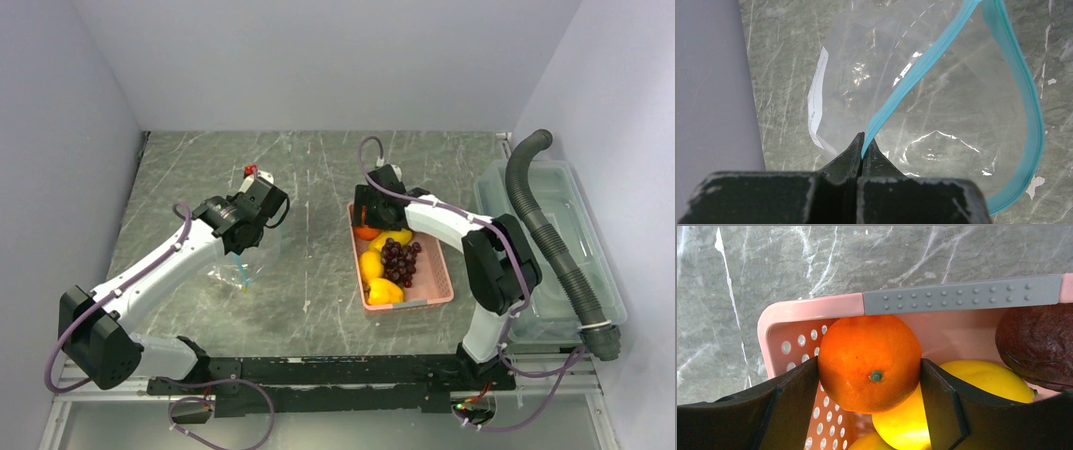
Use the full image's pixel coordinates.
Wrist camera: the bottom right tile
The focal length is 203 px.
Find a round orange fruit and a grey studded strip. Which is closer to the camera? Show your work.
Round orange fruit: at (870, 361), depth ≈ 11.5 cm
Grey studded strip: at (962, 296), depth ≈ 8.4 cm
Depths: 8.4 < 11.5
Closer to the camera: grey studded strip
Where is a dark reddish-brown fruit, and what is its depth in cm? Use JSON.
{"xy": [1037, 347], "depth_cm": 11.3}
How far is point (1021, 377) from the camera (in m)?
0.13
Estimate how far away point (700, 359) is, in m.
0.24
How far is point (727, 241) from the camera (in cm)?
19.4
